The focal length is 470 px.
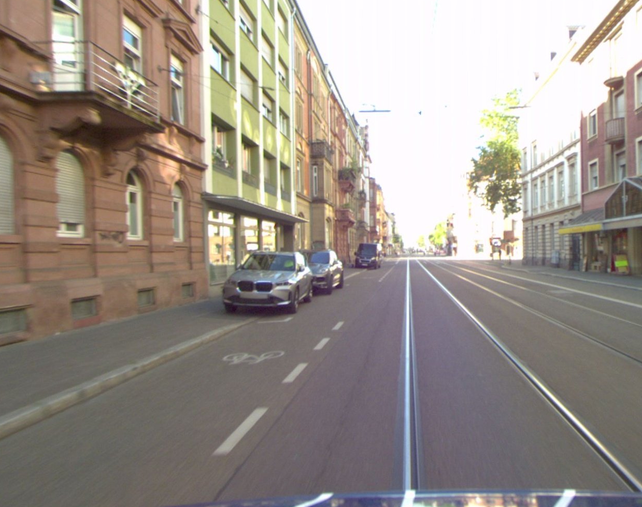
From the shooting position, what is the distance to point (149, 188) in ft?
44.1

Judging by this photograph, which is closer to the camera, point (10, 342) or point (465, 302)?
point (10, 342)

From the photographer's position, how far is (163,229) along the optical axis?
46.3 ft

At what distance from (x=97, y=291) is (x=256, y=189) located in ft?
37.8

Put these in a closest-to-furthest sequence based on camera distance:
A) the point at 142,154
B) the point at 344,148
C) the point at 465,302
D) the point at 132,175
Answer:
the point at 142,154 < the point at 132,175 < the point at 465,302 < the point at 344,148

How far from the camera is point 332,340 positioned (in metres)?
9.12

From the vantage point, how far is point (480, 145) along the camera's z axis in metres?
50.1

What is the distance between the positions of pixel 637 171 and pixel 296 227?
61.3ft

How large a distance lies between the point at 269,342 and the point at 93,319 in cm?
407

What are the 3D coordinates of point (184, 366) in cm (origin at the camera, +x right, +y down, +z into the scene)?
(-208, 181, 813)

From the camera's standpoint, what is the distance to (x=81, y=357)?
8526mm

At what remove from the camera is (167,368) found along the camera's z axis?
7.93 meters

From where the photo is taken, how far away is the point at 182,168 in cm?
1507

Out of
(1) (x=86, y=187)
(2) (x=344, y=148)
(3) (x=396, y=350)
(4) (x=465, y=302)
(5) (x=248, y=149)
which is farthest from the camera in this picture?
(2) (x=344, y=148)

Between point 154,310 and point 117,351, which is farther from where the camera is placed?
point 154,310

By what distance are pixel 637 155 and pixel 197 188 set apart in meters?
19.7

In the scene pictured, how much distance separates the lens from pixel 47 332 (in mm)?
9735

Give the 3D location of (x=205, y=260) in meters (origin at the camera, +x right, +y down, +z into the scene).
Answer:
(-3.57, 0.22, 16.51)

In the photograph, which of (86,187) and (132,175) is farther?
(132,175)

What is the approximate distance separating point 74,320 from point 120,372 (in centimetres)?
389

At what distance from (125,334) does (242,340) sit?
2402mm

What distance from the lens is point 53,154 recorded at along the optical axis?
395 inches

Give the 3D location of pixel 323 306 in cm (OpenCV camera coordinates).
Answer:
(23, 165, 1500)
